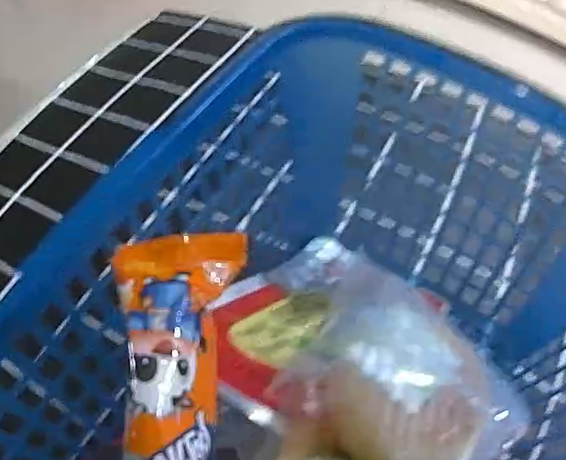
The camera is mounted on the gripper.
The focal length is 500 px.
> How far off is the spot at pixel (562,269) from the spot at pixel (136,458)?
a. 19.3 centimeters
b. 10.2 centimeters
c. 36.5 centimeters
a. 19.3 centimeters
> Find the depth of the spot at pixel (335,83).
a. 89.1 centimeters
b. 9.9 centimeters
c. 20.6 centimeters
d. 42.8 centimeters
c. 20.6 centimeters
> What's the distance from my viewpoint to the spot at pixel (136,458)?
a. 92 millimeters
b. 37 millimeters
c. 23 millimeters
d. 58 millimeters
a. 92 millimeters
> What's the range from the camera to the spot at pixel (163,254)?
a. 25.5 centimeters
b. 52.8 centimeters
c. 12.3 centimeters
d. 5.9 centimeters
c. 12.3 centimeters
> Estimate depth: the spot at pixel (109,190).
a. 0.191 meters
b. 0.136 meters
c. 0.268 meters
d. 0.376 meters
b. 0.136 meters
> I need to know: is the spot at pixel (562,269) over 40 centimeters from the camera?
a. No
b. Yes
a. No
